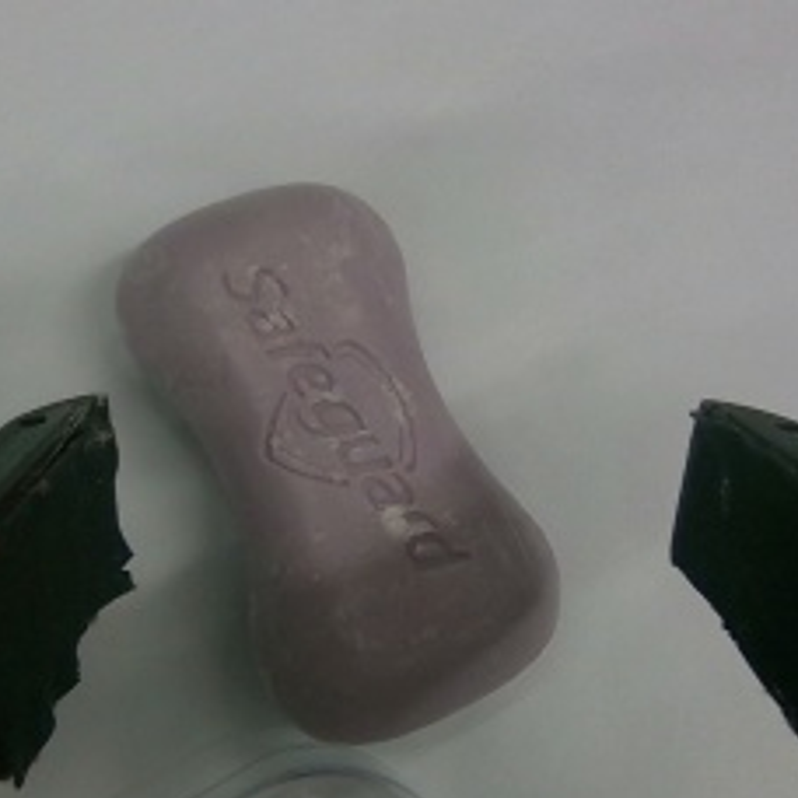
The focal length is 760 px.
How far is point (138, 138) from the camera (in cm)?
16.4
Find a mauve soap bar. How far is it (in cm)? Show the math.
Position in the image: (404, 568)
Edge pixels: (206, 211), (455, 709)
Span in the image = sqrt((455 - 206)^2 + (709 - 211)^2) = 557 px
True span ≈ 9.2 cm
Depth = focal length * true span / span in the image = 760 * 9.2 / 557 = 12.6 cm
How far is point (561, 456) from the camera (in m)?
0.156
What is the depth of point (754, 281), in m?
0.173
